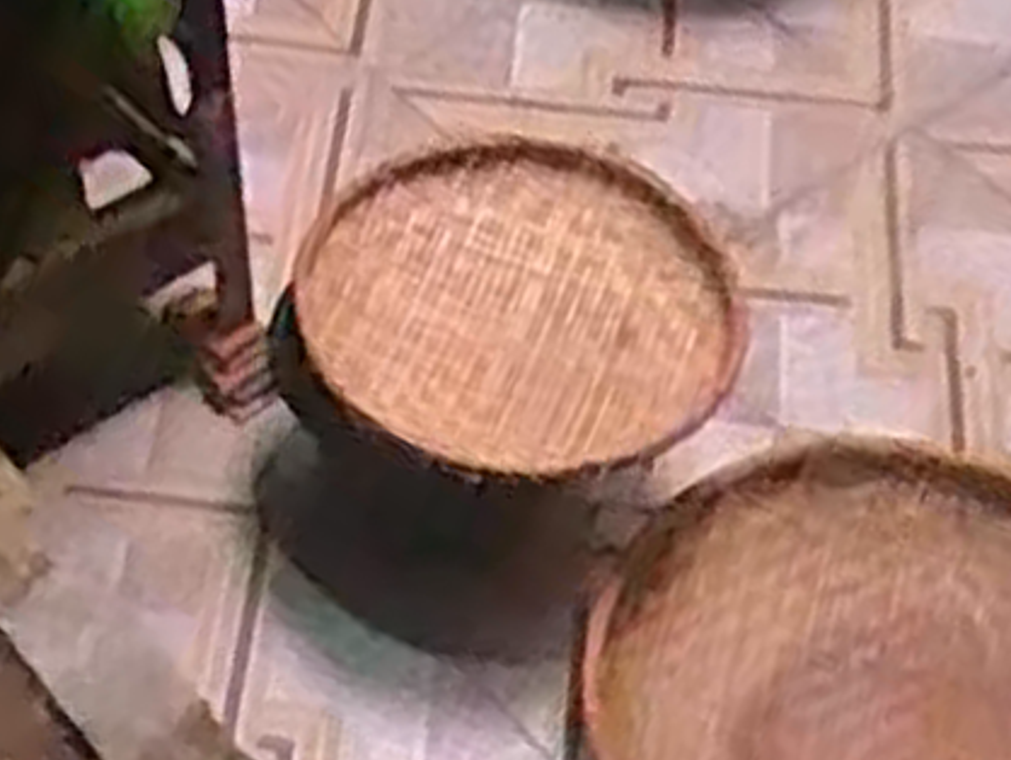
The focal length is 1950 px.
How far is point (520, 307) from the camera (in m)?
1.591
